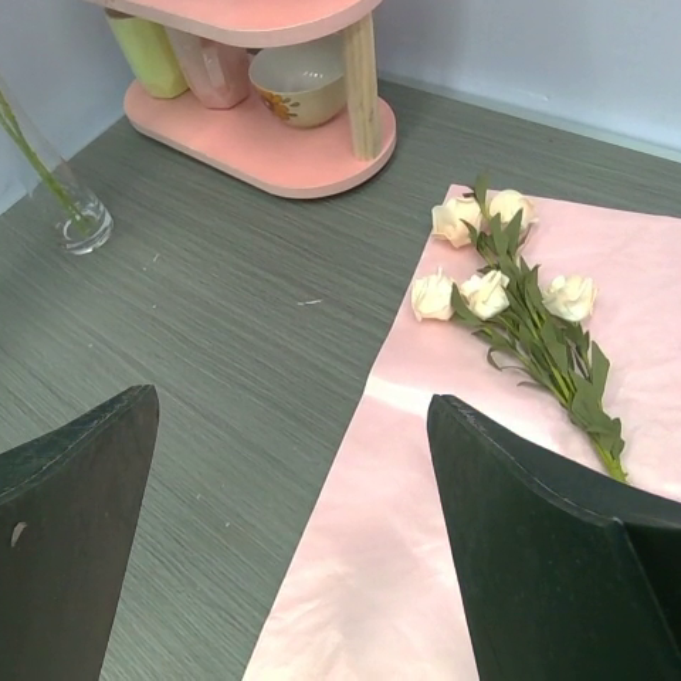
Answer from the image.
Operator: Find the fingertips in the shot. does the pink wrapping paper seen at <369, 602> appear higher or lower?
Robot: In the shot, the pink wrapping paper seen at <369, 602> appears lower than the fingertips.
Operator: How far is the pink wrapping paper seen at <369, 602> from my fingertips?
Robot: Around 27.9 cm, I'd say.
